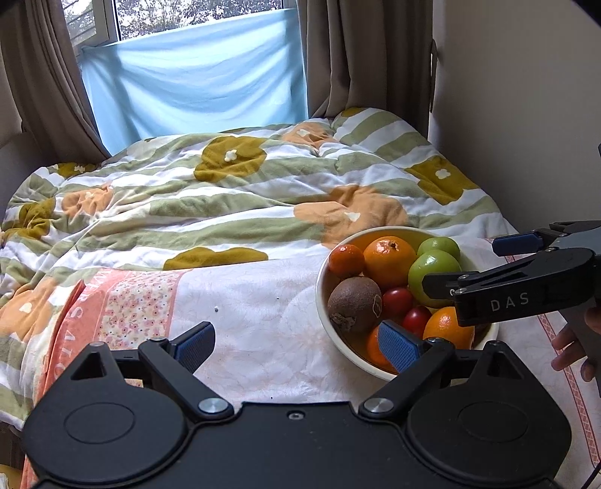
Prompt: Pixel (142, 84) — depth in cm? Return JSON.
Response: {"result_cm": 108.4}

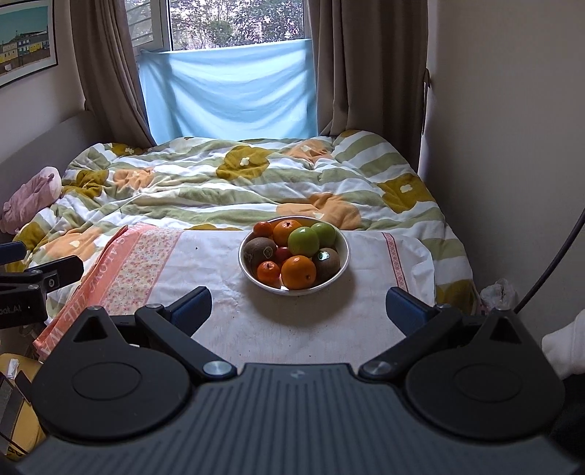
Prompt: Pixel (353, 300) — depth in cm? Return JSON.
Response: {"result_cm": 43.9}

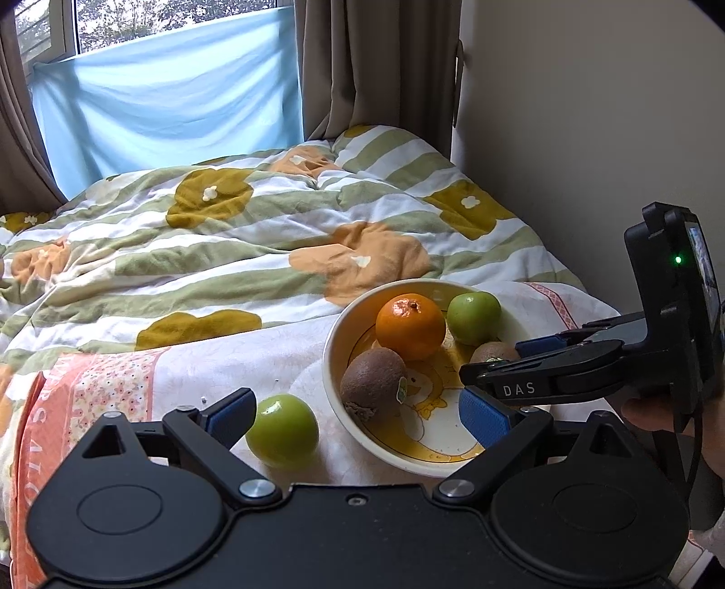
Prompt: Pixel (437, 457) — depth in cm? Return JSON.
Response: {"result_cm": 24.4}

